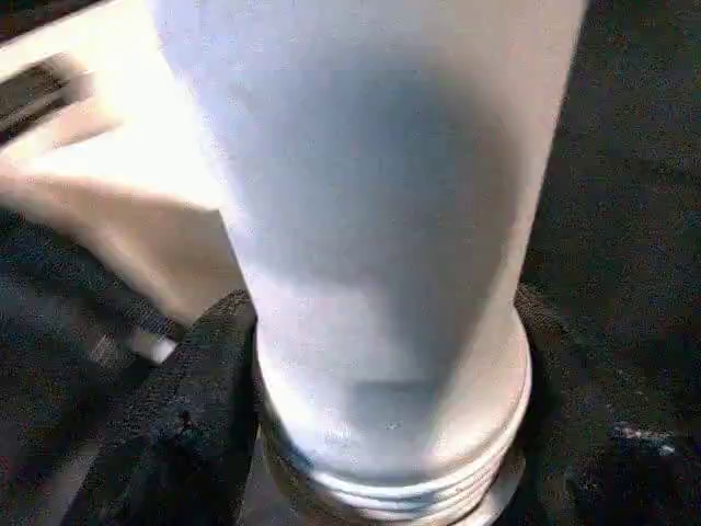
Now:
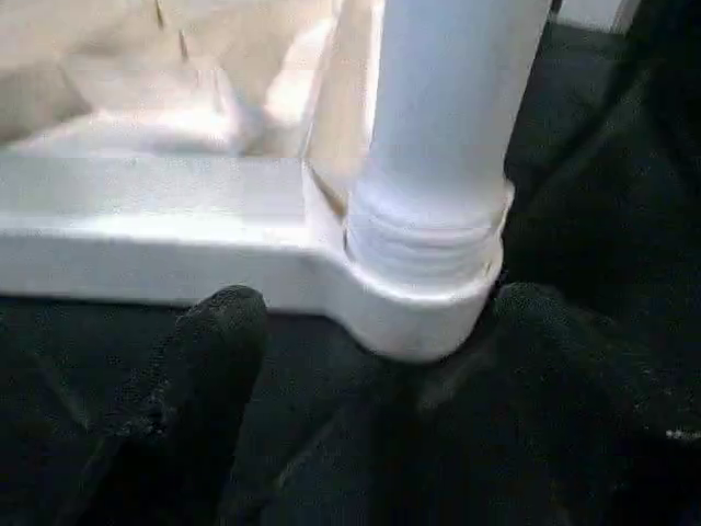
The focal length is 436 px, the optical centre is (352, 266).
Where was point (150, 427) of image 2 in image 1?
on the gripper
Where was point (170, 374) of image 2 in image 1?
on the gripper
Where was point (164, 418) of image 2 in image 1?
on the gripper
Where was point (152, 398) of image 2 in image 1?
on the gripper
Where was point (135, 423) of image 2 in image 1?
on the gripper
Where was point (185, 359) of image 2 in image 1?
on the gripper
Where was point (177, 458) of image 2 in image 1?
on the gripper
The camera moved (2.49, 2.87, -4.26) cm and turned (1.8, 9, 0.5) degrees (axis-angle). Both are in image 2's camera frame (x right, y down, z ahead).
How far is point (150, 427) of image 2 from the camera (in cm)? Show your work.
Same point in image 1: it moves with the camera, so can't triangulate
Depth ≈ 6.1 cm
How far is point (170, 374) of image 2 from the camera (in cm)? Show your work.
Same point in image 1: it moves with the camera, so can't triangulate
Depth ≈ 6.9 cm
